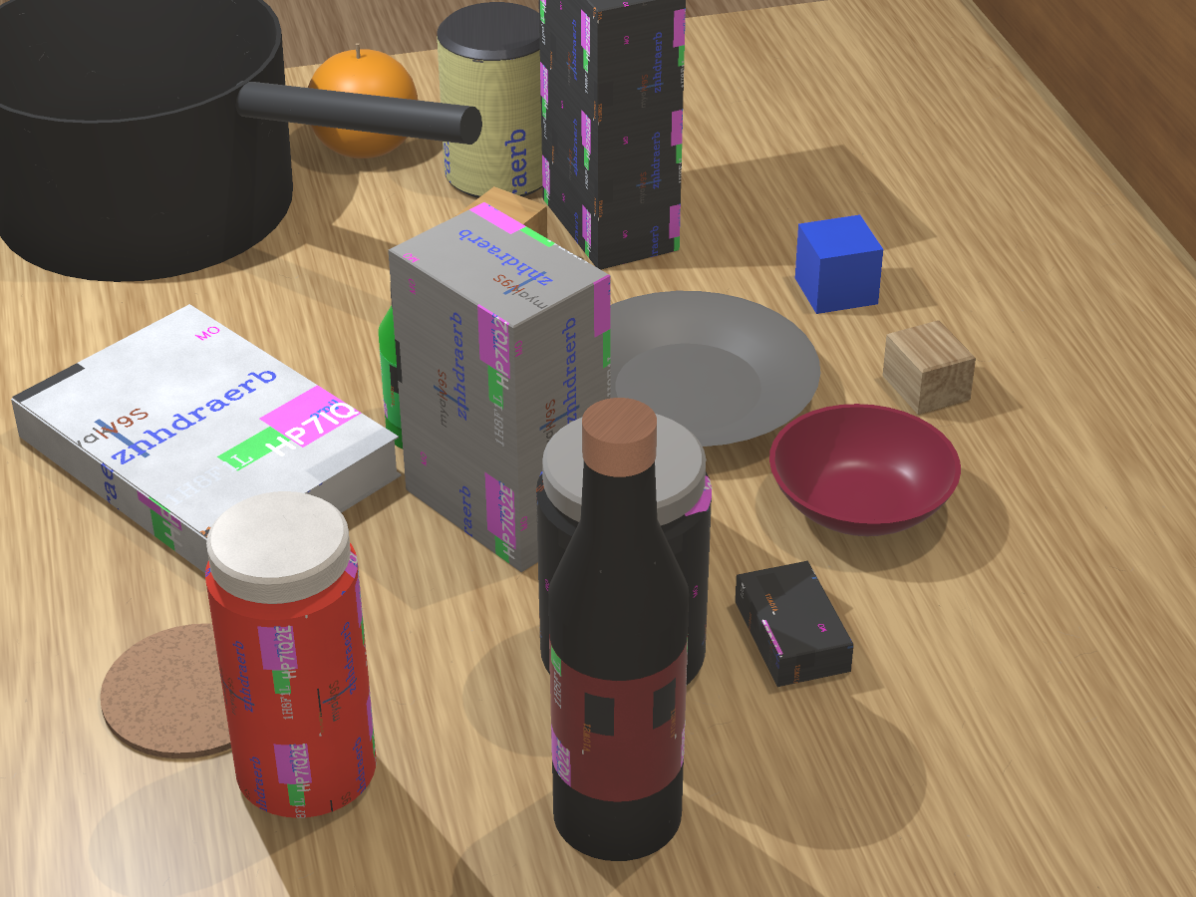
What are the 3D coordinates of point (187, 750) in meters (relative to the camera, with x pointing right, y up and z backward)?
(-0.196, -0.144, -1.037)

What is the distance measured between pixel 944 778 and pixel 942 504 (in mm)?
172

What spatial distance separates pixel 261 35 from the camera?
1417 mm

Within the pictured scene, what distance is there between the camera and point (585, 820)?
977mm

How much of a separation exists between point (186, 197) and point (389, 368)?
0.222m

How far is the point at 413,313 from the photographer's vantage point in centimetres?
110.6

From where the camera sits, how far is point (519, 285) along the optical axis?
107.0 centimetres

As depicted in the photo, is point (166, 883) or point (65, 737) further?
point (65, 737)

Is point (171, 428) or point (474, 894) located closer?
point (474, 894)

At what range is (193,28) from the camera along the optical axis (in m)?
1.455

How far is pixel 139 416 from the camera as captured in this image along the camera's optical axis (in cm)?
120.3

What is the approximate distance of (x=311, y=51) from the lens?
2.917 metres

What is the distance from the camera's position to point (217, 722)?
105.2 cm

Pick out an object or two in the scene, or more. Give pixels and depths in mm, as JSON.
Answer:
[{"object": "can", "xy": [502, 91], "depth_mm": 1374}, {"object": "jar", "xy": [291, 653], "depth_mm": 937}]

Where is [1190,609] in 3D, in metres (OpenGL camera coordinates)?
(0.305, -0.083, -1.119)

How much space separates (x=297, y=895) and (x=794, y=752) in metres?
0.245

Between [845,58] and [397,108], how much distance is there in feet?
1.470

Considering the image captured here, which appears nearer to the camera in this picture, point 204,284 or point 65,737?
point 65,737
